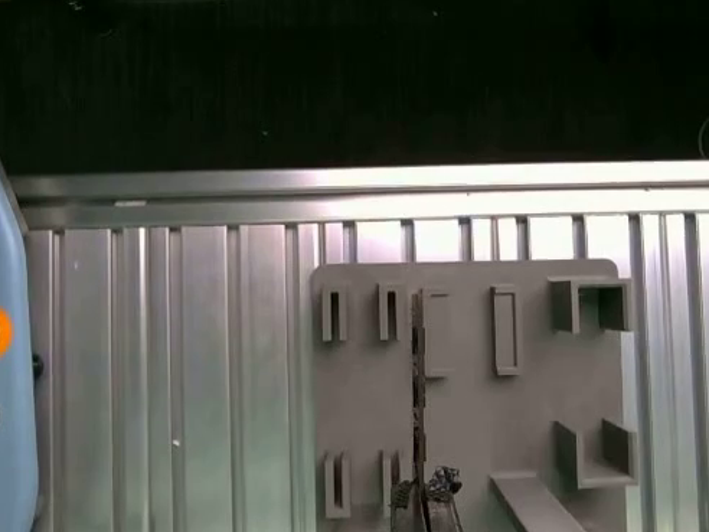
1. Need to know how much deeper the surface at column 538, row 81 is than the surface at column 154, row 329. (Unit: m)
About 0.774 metres
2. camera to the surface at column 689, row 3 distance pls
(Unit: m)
About 1.173 metres
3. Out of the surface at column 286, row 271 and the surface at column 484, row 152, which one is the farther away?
The surface at column 484, row 152
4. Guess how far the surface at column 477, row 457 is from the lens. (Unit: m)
About 0.376 metres
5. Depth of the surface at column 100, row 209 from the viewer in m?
About 0.396 metres
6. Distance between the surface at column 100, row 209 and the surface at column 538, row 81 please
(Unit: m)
About 1.010 metres
